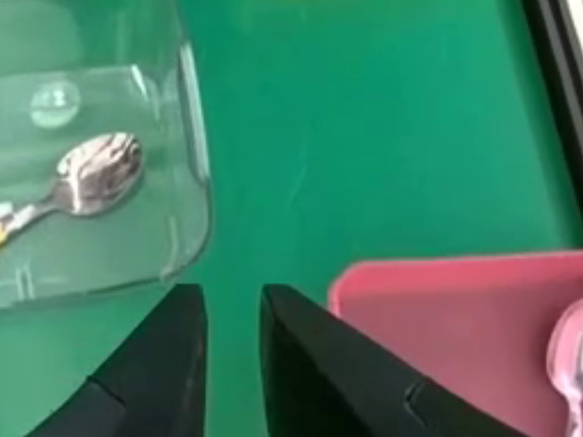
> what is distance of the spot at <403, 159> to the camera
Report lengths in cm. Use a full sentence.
In this image, the depth of the spot at <403, 159> is roughly 48.8 centimeters.
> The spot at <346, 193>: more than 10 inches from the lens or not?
Yes
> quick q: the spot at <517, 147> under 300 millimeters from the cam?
No
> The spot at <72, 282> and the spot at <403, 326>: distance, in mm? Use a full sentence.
The spot at <72, 282> and the spot at <403, 326> are 200 millimeters apart.
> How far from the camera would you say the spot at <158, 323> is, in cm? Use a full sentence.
Looking through the camera, the spot at <158, 323> is about 9.0 centimeters away.
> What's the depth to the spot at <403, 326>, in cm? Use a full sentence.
From where the picture was taken, the spot at <403, 326> is about 46.2 centimeters away.
